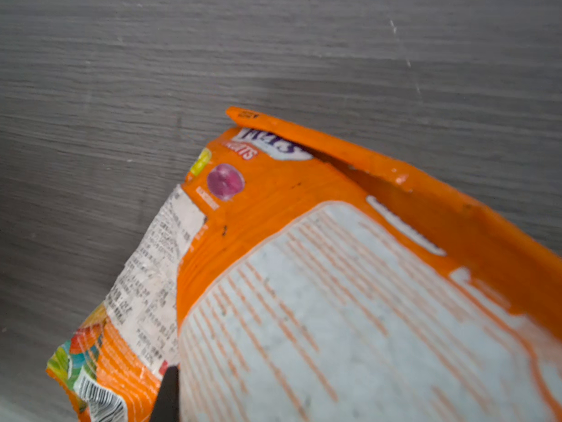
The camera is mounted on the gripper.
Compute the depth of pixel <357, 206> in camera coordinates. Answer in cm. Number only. 8.2
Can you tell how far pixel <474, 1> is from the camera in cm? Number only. 15.5
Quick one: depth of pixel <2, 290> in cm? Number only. 16.4
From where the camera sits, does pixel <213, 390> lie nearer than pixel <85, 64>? yes
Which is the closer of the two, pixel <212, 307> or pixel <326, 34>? pixel <212, 307>
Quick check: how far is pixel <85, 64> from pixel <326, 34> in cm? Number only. 13.6
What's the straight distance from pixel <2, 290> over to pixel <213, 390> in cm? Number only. 19.0
